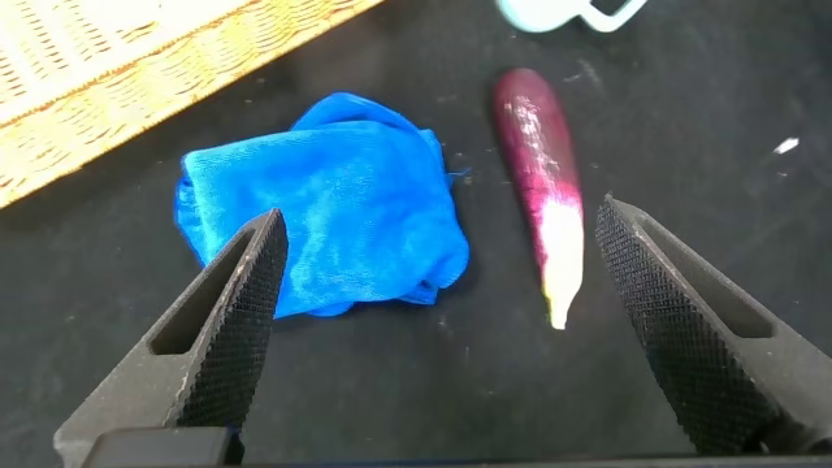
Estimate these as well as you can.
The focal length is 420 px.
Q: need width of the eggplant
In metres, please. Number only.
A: 0.035
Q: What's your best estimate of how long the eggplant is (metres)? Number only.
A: 0.151
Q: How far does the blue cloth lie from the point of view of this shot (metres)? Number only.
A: 0.232
